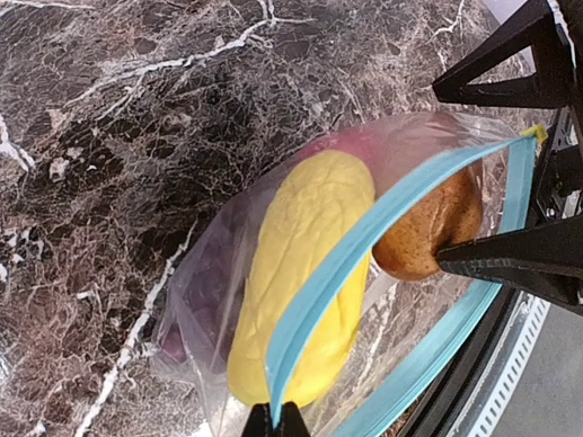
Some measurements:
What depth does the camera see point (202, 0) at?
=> 0.281 metres.
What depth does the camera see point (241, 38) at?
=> 0.289 metres.
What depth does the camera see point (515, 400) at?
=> 0.362 metres.
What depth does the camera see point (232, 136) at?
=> 0.271 metres.
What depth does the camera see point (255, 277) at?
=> 0.148 metres.
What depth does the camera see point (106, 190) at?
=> 0.227 metres.
